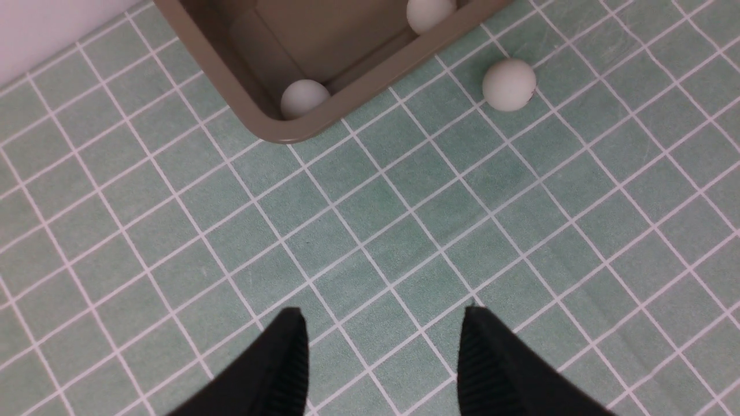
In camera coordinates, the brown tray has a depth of 0.42 m.
